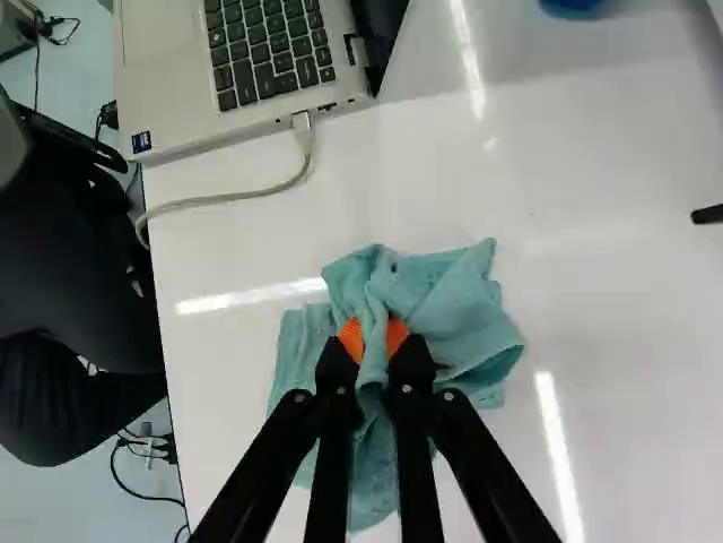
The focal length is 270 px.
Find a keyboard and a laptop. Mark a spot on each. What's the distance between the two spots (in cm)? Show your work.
Keyboard: at (269, 44), depth ~ 22.9 cm
Laptop: at (215, 72), depth ~ 23.0 cm
Offset across the image ~ 5.3 cm
Depth offset = 23.0 - 22.9 = 0.1 cm
Straight-line distance = sqrt(offset across the image**2 + depth offset**2) = sqrt(5.3**2 + 0.1**2) = 5.3 cm
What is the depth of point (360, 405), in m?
0.125
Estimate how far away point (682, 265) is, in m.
0.201
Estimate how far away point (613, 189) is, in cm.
21.0
